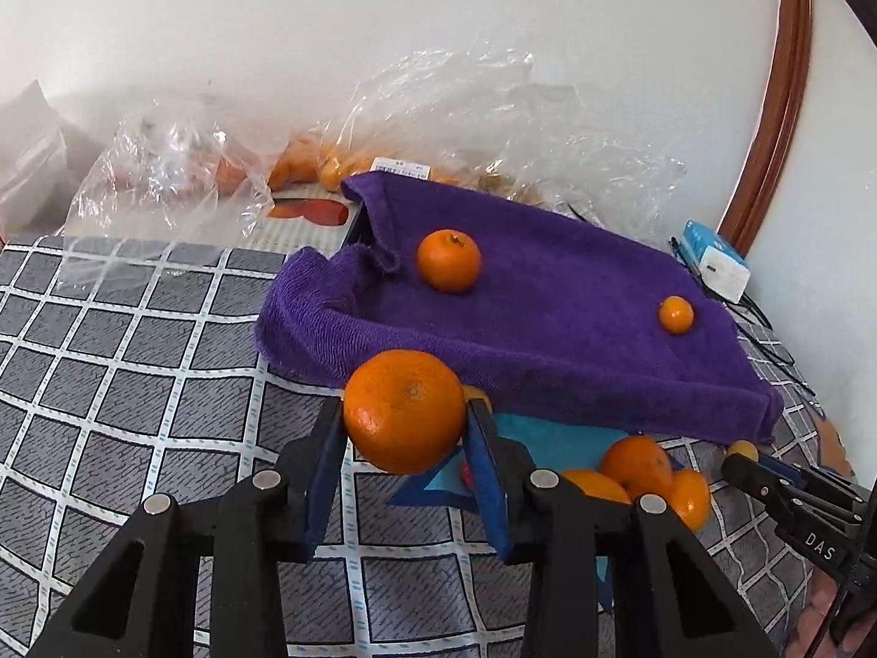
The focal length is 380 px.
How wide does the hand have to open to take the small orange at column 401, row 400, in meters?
0.036
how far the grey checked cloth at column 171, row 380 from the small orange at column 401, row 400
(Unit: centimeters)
12.2
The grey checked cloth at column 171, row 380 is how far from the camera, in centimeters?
15.3
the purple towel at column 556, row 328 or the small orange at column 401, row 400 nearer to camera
small orange
